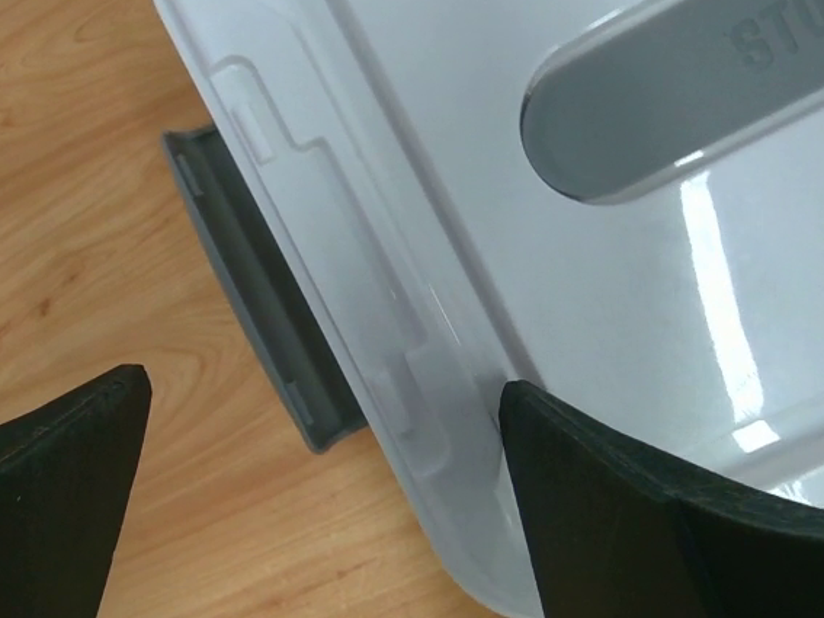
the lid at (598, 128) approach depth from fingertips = 40 mm
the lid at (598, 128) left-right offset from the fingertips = Right: 61 mm
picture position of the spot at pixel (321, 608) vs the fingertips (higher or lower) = Lower
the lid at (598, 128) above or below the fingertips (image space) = Above
